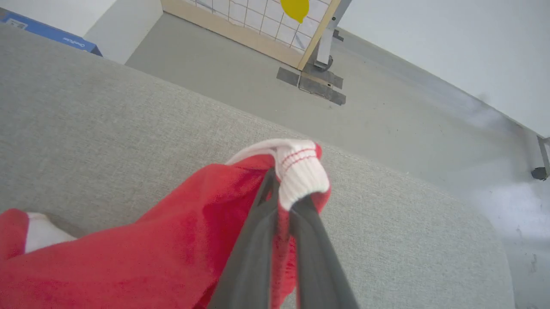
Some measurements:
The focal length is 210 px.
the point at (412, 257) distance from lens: 24cm
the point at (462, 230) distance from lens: 27cm
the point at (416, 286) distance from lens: 23cm
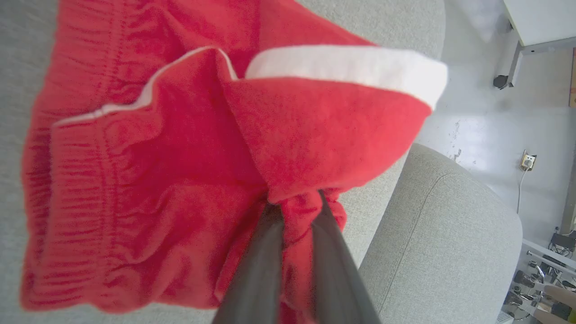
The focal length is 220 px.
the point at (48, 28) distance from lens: 9cm
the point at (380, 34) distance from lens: 20cm
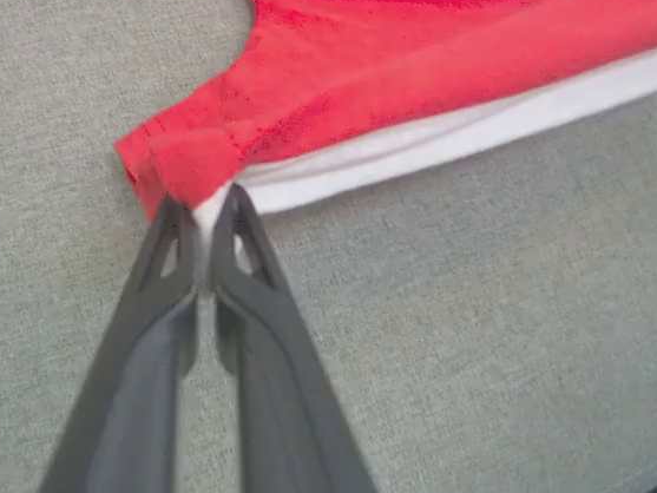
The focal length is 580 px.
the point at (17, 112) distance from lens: 20cm
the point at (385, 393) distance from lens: 24cm
